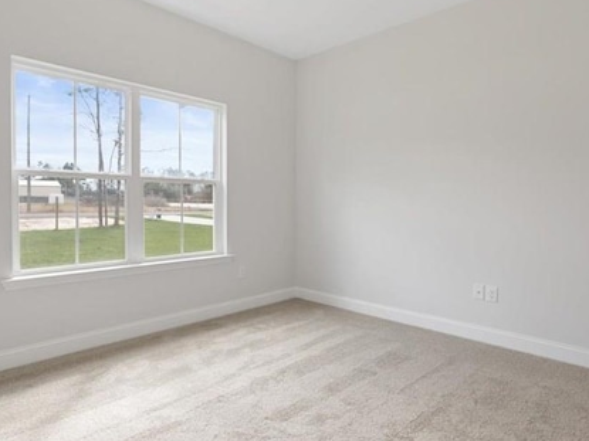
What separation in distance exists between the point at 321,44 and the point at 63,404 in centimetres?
384

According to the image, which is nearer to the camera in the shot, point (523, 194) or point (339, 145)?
point (523, 194)

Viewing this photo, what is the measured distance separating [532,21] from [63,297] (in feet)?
13.1

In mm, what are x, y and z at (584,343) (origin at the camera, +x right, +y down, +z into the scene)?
(1993, 853, 2986)

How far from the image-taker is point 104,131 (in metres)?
3.11

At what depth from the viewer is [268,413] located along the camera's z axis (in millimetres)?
2177

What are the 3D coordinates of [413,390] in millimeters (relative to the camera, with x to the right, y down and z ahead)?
(706, 1023, 2515)

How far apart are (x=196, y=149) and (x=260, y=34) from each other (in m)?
1.29

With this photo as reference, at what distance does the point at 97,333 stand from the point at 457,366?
2.64m

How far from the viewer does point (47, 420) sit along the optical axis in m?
1.99

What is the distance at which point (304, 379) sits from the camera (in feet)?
8.55

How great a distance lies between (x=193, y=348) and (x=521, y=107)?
309cm

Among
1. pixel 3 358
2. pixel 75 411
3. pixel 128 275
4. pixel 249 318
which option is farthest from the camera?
pixel 249 318

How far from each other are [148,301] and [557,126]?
11.2ft

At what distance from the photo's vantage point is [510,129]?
10.6 feet

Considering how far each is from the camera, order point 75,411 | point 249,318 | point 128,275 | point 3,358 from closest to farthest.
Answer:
point 75,411 → point 3,358 → point 128,275 → point 249,318

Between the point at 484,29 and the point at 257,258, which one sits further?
the point at 257,258

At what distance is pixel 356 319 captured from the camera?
12.8ft

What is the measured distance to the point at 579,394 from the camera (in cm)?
254

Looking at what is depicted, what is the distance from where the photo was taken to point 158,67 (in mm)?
3335

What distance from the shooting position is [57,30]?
2.72 metres

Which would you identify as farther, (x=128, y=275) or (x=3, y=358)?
(x=128, y=275)

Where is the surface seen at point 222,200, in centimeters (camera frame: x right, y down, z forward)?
(-74, -20, 399)
